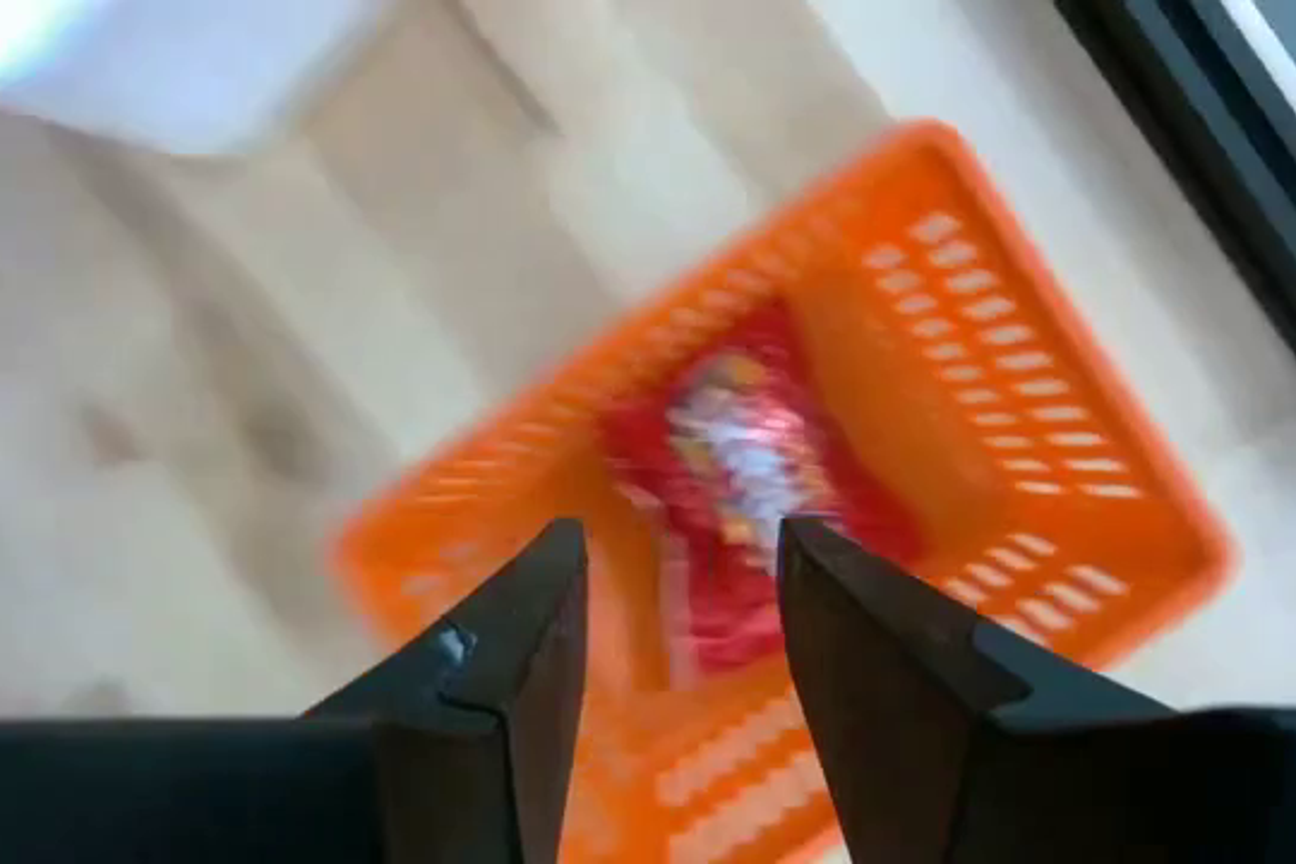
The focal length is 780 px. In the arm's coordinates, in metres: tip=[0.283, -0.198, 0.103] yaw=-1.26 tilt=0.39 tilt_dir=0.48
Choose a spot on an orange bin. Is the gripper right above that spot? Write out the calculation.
Orange bin: pixel (975, 397)
Going straight down, the gripper lands at: (692, 510)
Gap right in the image ~ 0.070 m
Gap up in the image ~ 0.028 m
Image right, in the arm's axes = (cos(yaw), sin(yaw)) = (cos(-1.26), sin(-1.26)) = (0.306, -0.952)
Image up, in the arm's axes = (-sin(yaw), cos(yaw)) = (0.952, 0.306)
Move = gap right * image right + gap up * image up = 0.070 * (0.306, -0.952) + 0.028 * (0.952, 0.306) = (0.048, -0.058) m
Goal = tip + move = (0.283, -0.198) + (0.048, -0.058) = (0.331, -0.256) m
Distance to move = sqrt(0.048**2 + (-0.058)**2) = 0.075 m
Lined up (within 0.02 m)? 0.075 >= 0.02, so no
